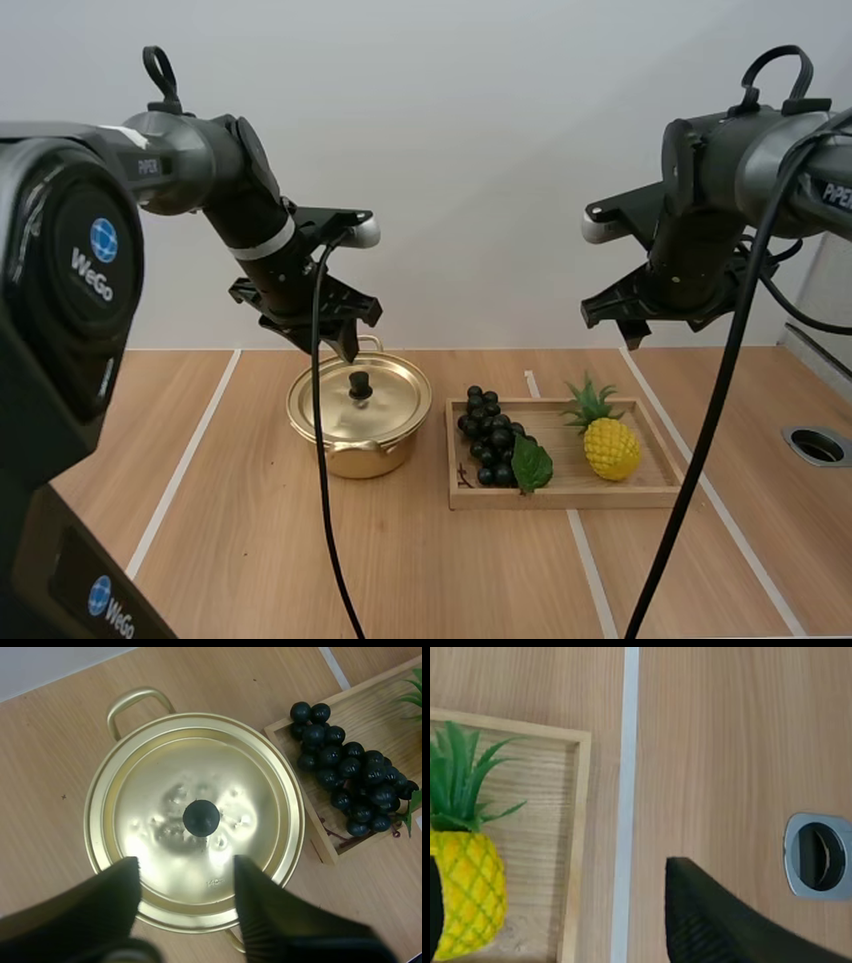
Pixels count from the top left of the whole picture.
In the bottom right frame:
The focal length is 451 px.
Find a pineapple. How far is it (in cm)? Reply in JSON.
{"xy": [473, 893], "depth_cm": 22.7}
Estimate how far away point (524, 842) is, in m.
0.29
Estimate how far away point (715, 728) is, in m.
0.36
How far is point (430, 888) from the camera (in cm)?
11.5
